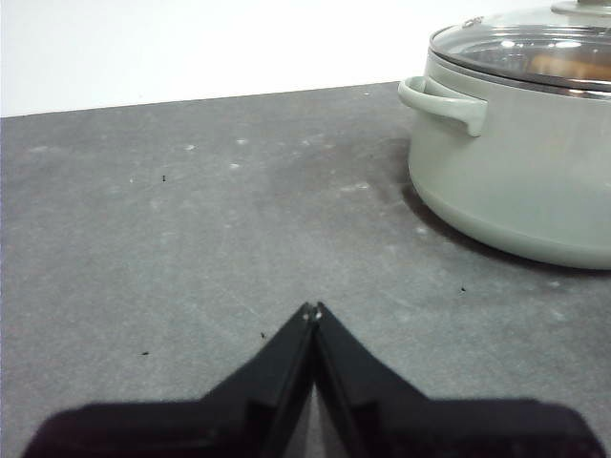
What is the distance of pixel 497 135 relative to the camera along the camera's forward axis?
0.29m

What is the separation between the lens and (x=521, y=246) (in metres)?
0.31

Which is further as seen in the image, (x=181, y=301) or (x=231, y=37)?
(x=231, y=37)

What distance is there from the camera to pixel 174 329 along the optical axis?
0.28 metres

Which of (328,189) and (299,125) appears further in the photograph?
(299,125)

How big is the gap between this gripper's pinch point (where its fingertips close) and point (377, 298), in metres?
0.18

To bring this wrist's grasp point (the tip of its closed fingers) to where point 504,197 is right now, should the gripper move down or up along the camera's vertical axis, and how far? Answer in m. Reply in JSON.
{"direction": "up", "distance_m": 0.049}

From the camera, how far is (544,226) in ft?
0.97

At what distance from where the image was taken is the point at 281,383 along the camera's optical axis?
3.31 inches

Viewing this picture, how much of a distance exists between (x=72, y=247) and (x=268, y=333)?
0.640 ft

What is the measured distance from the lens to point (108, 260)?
0.34m

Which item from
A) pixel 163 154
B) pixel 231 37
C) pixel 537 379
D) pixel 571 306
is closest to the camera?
pixel 537 379

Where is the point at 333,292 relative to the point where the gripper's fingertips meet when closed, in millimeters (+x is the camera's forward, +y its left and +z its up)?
(179, -15, -18)

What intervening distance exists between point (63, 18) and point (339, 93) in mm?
413

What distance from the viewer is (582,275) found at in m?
0.32

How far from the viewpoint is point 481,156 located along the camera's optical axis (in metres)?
0.30

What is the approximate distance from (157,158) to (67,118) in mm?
227

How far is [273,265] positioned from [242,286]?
0.03 meters

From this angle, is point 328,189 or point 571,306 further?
point 328,189

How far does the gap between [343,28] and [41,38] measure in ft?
1.47

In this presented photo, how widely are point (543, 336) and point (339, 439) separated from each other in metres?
0.24

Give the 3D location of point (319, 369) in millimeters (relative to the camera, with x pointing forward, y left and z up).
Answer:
(107, -2, -35)

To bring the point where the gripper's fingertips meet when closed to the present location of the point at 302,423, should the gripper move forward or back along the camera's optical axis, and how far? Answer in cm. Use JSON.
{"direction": "back", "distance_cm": 1.9}

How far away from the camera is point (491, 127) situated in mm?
288

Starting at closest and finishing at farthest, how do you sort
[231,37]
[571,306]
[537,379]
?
[537,379] < [571,306] < [231,37]

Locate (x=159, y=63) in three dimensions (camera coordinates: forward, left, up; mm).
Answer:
(667, 234, 255)

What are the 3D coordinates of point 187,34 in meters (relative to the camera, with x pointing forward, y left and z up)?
(0.658, 0.189, 0.295)
